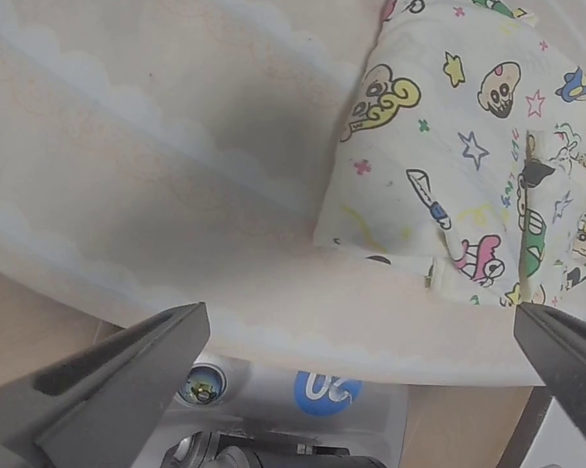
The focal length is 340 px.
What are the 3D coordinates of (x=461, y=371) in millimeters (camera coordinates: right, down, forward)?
(134, 122, 259)

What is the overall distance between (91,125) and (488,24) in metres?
0.220

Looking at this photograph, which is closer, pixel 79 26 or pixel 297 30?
pixel 79 26

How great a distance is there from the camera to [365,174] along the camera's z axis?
15.1 centimetres

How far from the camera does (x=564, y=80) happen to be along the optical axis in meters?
0.183

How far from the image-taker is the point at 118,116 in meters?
0.140

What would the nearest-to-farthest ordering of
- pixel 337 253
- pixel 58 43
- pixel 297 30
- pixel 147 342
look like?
pixel 147 342, pixel 58 43, pixel 297 30, pixel 337 253

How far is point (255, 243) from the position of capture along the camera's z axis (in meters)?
0.174

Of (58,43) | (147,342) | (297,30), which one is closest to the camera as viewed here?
(147,342)

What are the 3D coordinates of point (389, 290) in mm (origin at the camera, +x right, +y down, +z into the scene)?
(59, 37, 208)

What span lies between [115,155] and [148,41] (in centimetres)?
5.5

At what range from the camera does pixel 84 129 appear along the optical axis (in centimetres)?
13.7

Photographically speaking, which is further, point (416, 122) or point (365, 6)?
point (365, 6)

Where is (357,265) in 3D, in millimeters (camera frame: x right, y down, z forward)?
(37, 19, 196)

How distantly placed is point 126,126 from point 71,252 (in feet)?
0.208

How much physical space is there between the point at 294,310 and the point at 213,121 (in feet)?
0.354

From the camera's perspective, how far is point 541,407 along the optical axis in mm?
979

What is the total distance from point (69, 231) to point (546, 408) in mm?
1420

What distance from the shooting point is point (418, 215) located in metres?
0.157

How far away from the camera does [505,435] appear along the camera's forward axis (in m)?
1.045

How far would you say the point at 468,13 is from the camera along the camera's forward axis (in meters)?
0.145

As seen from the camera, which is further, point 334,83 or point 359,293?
point 359,293

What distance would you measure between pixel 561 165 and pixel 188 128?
0.252 m
